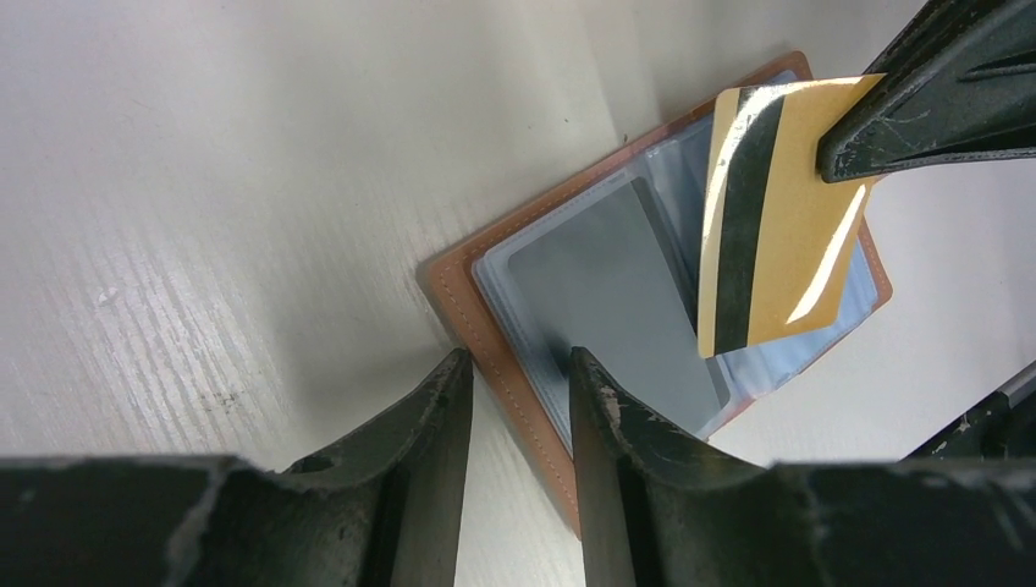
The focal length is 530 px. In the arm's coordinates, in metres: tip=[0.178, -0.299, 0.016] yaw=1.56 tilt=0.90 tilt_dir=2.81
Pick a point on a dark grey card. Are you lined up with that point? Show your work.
Dark grey card: at (612, 294)
Spot straight below the gripper: (514, 359)
Offset right in the picture ≈ 0.032 m
Offset up in the picture ≈ 0.018 m
Picture right, in the arm's axes = (cos(yaw), sin(yaw)) = (cos(1.56), sin(1.56)) = (0.011, 1.000)
Picture up, in the arm's axes = (-sin(yaw), cos(yaw)) = (-1.000, 0.011)
Move = offset right × picture right + offset up × picture up = 0.032 × (0.011, 1.000) + 0.018 × (-1.000, 0.011) = (-0.018, 0.032) m
Target = tip + move = (0.178, -0.299) + (-0.018, 0.032) = (0.160, -0.267) m
Distance to move = √((-0.018)² + 0.032²) = 0.037 m
Lined up (within 0.02 m)? 0.037 ≥ 0.02, so no
